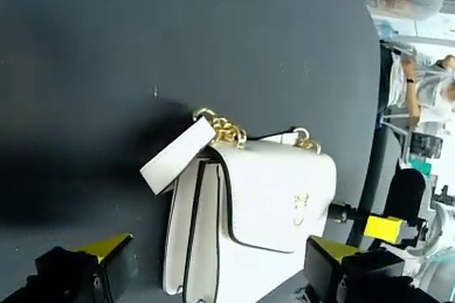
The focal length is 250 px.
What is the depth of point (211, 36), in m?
0.185
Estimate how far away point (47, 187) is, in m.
0.122
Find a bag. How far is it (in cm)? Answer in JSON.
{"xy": [252, 198], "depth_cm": 16.2}
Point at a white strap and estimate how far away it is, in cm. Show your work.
Position in the image: (169, 163)
Opposite edges: (147, 183), (212, 127)
Size in the image = √((212 - 147)² + (183 - 127)²) = 86 px
Physical size ≈ 5.3 cm
Distance = focal length × physical size / size in the image = 250 × 5.3 / 86 = 15.4 cm
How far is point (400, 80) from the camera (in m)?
1.313
